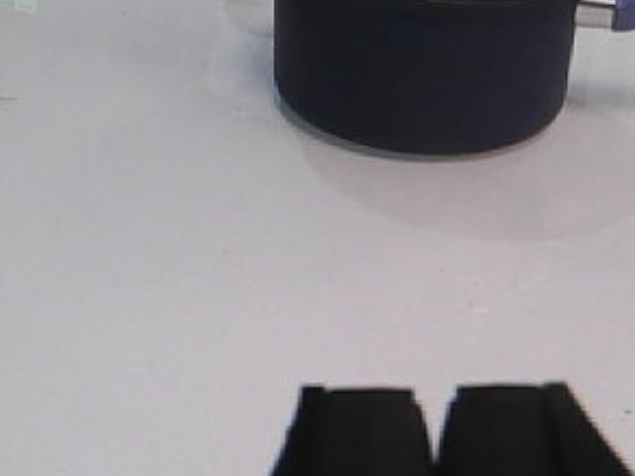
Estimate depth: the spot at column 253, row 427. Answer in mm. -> The camera is 362 millimetres from the spot at column 253, row 427.
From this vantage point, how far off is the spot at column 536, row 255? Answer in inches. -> Estimated at 17.9 inches.
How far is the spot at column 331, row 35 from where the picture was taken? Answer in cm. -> The spot at column 331, row 35 sits about 50.6 centimetres away.
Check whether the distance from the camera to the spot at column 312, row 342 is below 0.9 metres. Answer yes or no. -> yes
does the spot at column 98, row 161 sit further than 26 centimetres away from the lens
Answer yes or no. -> yes
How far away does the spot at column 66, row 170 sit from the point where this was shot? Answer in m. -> About 0.498 metres from the camera.
